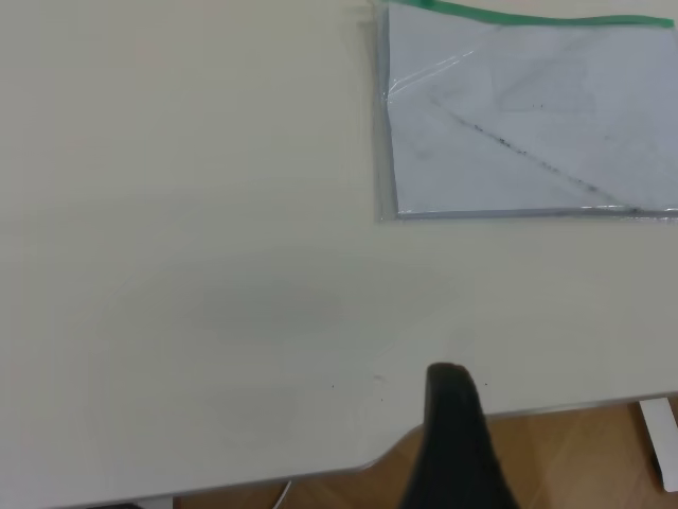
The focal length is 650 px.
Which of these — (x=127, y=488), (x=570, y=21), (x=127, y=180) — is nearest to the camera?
(x=127, y=488)

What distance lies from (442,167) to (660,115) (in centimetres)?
22.2

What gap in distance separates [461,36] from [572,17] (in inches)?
4.91

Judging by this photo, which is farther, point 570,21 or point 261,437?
point 570,21

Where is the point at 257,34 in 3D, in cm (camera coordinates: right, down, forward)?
(-8.3, -21.4, 61.2)

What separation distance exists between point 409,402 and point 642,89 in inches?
15.28

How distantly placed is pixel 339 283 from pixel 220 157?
15.1 centimetres

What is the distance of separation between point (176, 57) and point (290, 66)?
103mm

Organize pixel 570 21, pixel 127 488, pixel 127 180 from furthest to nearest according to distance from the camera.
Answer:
1. pixel 570 21
2. pixel 127 180
3. pixel 127 488

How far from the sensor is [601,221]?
552mm

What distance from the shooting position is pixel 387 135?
22.55 inches

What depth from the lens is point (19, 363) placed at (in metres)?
0.454

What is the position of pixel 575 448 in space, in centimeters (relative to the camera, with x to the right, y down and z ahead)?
(43.4, 35.1, 123.8)

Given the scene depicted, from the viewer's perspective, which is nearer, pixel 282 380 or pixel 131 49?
pixel 282 380

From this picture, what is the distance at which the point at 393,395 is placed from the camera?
46.8cm

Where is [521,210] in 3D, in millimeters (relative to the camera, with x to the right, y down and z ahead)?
(148, -44, 549)

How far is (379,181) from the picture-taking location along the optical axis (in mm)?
550

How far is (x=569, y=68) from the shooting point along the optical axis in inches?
24.67

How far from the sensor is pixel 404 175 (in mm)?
554

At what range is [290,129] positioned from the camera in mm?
566

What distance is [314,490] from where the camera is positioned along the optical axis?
109.0cm

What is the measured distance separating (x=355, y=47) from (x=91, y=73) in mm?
238

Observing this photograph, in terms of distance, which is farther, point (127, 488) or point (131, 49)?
point (131, 49)
